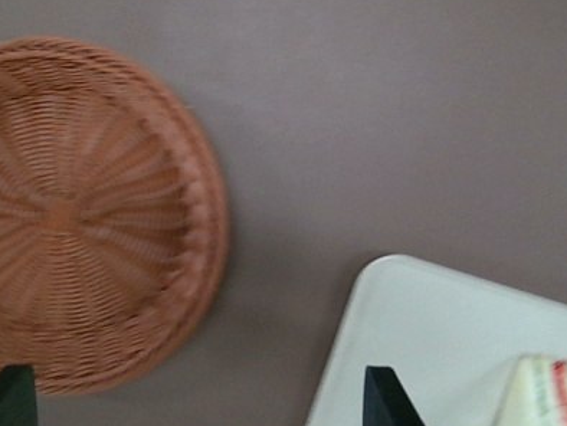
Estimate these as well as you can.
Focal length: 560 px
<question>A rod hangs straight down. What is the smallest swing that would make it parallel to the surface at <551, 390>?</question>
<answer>Approx. 70 deg</answer>
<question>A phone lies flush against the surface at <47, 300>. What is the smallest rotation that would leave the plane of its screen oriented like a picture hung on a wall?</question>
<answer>Approx. 89 deg</answer>
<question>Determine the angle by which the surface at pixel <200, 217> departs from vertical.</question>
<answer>Approx. 28 deg</answer>
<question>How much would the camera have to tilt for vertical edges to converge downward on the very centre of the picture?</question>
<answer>Approx. 8 deg</answer>
